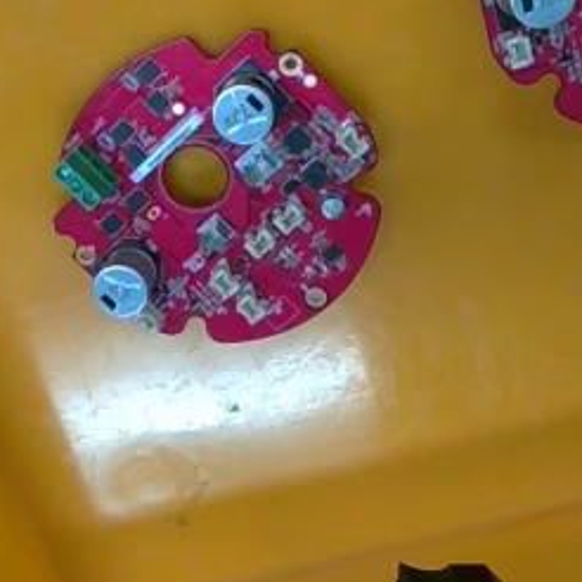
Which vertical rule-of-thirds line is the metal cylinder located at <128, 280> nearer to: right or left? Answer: left
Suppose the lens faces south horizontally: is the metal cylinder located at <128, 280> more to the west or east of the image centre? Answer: east
